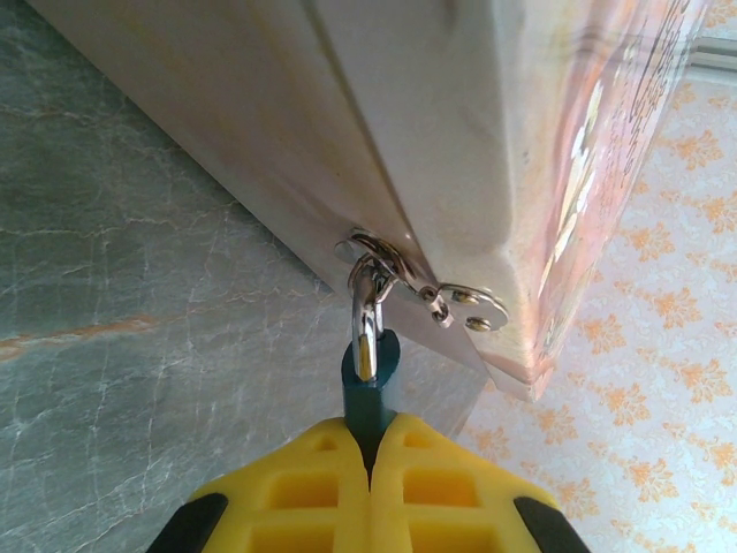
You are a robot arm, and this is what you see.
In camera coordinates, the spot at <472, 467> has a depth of 0.071 meters.
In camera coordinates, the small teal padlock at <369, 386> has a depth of 0.081 meters.
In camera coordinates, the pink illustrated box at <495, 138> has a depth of 0.053 meters.
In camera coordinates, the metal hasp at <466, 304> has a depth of 0.085 meters.
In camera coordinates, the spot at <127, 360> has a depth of 0.135 meters.
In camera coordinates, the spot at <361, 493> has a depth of 0.065 meters.
